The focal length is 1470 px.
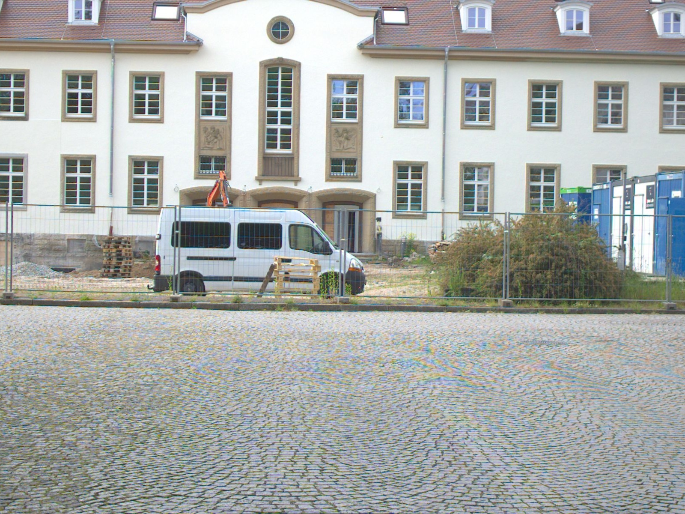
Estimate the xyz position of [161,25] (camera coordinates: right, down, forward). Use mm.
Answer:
(-8066, -10251, 65106)

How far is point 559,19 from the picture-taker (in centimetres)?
6660

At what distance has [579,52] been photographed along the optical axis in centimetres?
6485

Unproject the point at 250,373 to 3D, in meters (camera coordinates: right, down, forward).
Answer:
(-0.97, 1.21, 15.33)

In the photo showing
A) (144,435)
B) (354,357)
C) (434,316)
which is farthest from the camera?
(434,316)

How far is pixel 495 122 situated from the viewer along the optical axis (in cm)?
6524

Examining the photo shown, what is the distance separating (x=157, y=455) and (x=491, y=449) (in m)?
2.34

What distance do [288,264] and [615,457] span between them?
2359 centimetres

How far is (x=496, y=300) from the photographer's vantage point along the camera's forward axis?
31.4 metres

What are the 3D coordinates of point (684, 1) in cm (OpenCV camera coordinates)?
(1542, -1141, 6634)

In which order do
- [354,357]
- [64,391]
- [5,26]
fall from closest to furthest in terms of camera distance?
[64,391] → [354,357] → [5,26]

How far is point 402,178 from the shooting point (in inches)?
2565

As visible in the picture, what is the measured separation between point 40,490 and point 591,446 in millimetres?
4070

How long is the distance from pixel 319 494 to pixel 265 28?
189ft

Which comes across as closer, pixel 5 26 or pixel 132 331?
pixel 132 331

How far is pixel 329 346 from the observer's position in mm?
18912

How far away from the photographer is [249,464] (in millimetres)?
9304

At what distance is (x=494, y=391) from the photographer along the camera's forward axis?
13.9 meters

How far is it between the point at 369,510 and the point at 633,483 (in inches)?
80.1

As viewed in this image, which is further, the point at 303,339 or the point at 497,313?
the point at 497,313

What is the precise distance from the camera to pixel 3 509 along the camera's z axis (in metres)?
8.08

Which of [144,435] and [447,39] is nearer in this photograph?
[144,435]

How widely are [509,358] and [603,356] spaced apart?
1.58 m
